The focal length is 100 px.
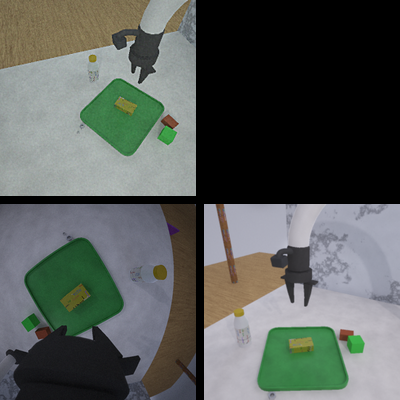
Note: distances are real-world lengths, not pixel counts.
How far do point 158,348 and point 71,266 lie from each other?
2.190 meters

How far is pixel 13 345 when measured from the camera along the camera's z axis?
28.4 centimetres

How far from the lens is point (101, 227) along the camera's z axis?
0.241 metres

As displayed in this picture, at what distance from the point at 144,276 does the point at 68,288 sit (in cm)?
20.3

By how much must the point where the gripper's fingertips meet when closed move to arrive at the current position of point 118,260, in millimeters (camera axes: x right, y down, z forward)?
(93, -164, 127)

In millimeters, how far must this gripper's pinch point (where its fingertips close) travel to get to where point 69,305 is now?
125

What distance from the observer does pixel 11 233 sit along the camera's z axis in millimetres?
194

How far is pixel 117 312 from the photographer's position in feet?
0.944

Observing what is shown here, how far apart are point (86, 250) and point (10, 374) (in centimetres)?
78.3

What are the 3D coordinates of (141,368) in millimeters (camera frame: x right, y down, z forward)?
(232, 336, 380)

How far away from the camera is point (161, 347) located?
5.210 feet

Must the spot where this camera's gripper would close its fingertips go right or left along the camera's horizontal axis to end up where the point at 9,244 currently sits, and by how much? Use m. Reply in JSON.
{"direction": "left", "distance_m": 0.299}

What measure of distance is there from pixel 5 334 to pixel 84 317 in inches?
15.01

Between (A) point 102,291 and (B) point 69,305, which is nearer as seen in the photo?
(B) point 69,305

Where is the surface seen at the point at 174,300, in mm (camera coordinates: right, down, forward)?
(1437, -26, 1402)

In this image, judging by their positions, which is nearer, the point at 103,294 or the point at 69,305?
the point at 69,305

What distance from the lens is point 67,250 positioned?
242 millimetres

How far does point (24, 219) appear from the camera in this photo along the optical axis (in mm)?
191

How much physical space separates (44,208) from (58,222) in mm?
113

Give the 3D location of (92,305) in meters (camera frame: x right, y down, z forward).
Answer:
(-0.017, 0.009, 0.282)

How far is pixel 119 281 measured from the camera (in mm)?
281

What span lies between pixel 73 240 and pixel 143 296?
0.281 m

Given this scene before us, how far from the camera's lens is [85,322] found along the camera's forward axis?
291 mm
